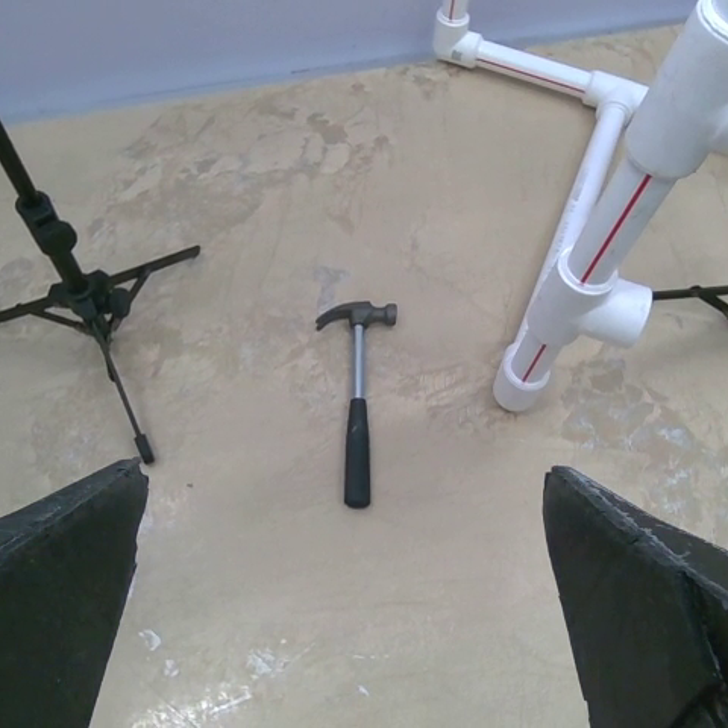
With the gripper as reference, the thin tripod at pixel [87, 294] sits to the left.
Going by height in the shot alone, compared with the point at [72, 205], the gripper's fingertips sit lower.
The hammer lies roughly 378 mm from the fingertips.
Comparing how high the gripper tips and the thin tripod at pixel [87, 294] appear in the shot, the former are lower.
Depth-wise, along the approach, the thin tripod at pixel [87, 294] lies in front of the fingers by 251 mm.
